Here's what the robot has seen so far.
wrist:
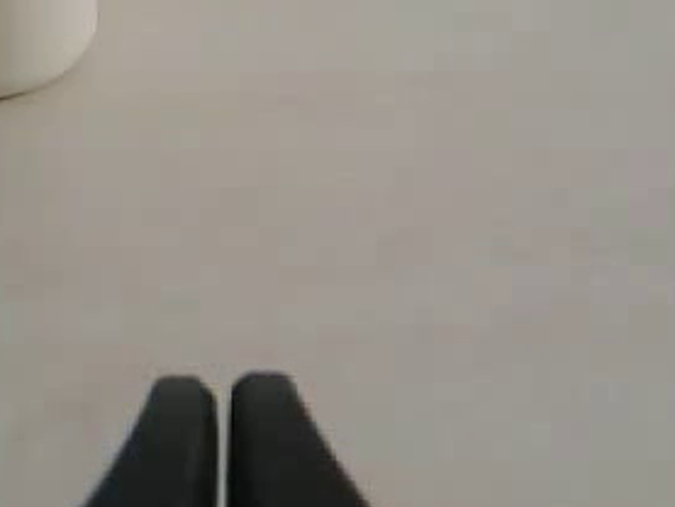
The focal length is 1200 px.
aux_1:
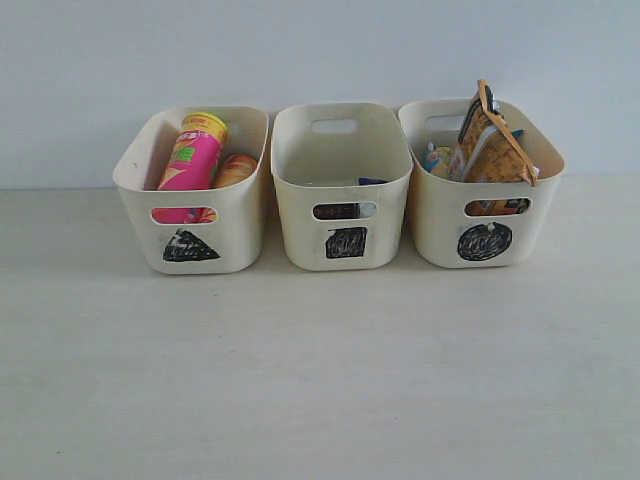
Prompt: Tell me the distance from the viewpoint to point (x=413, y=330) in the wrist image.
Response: approximately 15.0 inches

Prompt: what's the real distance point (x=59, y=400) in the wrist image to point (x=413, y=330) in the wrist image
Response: approximately 4.3 inches

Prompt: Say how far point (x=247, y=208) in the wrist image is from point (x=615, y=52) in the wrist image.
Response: approximately 7.3 inches

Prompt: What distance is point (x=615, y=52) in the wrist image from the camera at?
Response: approximately 20.2 inches

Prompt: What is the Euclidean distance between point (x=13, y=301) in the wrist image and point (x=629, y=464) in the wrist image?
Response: approximately 7.6 inches

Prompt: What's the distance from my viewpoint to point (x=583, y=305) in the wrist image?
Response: approximately 15.5 inches

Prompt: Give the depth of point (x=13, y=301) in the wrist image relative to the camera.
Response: approximately 15.1 inches

